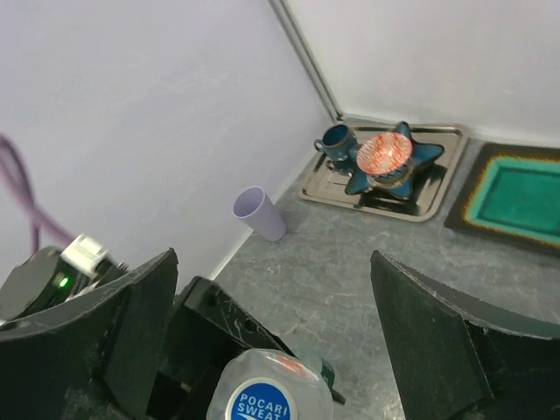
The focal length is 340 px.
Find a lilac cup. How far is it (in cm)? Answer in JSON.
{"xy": [255, 210], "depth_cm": 73.6}
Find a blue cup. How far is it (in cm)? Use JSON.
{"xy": [337, 142], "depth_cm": 87.5}
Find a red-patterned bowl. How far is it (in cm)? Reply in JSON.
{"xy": [386, 153], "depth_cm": 76.9}
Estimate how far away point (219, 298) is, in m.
0.224
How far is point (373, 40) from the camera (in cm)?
72.5
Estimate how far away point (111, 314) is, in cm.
8.9
